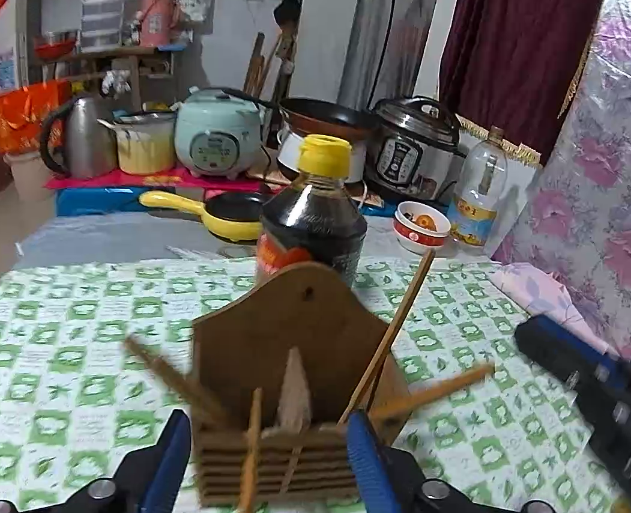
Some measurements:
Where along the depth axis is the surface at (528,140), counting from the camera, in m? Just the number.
0.676

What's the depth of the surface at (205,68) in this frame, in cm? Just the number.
205.5

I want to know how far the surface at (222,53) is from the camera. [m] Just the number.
2.020

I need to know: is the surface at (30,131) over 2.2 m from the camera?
No

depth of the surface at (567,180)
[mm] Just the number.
623

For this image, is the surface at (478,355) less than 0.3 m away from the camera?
No

